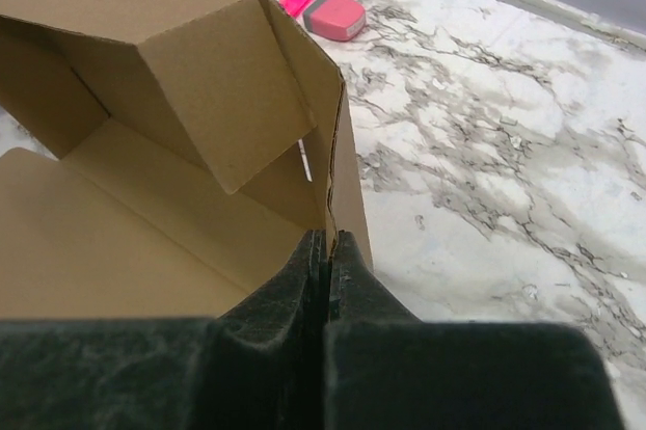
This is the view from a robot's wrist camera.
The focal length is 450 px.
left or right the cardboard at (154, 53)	left
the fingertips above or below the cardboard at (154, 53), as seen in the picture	below
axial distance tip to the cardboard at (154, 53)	2.1 inches
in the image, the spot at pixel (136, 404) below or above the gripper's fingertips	below
